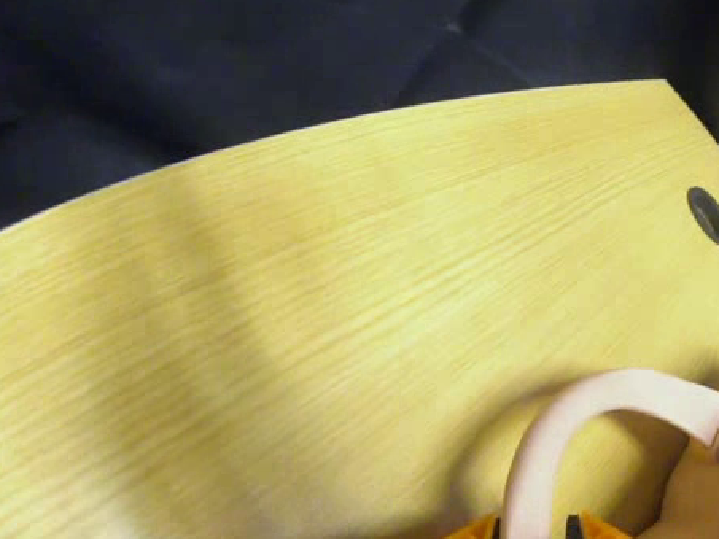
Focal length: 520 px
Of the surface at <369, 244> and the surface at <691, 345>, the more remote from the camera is the surface at <691, 345>.
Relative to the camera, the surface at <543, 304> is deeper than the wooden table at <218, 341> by 4.7 centimeters.
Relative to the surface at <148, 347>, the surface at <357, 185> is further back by 5.2 centimeters.
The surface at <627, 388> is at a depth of 14.2 centimeters.
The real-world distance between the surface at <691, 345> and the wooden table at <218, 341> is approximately 21.7 centimeters.
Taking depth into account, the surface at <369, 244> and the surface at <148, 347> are 8.1 centimeters apart.
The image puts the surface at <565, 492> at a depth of 14.4 centimeters.
